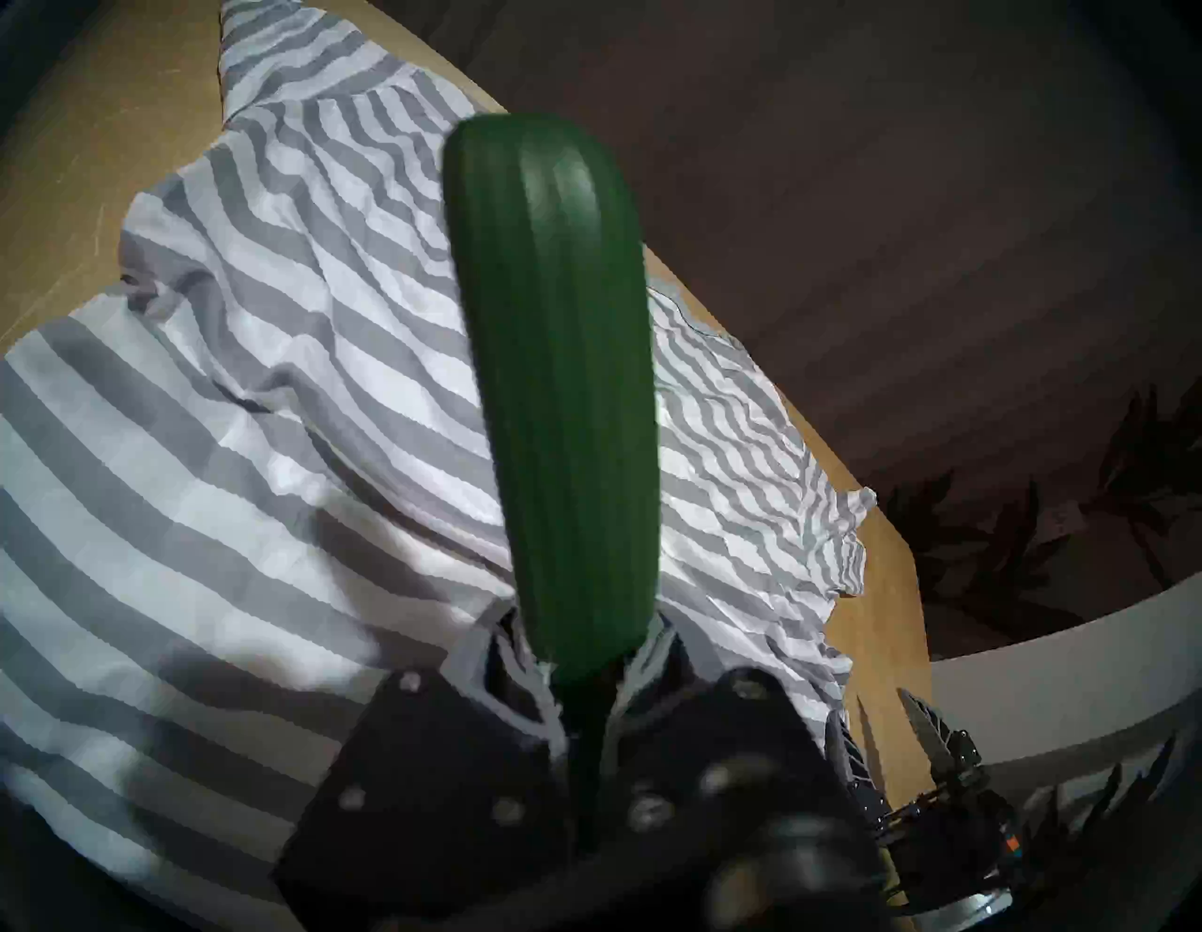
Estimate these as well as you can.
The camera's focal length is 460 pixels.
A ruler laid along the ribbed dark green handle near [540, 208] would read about 0.094 m.
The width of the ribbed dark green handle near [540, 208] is 0.027 m.
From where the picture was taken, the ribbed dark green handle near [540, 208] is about 0.058 m away.
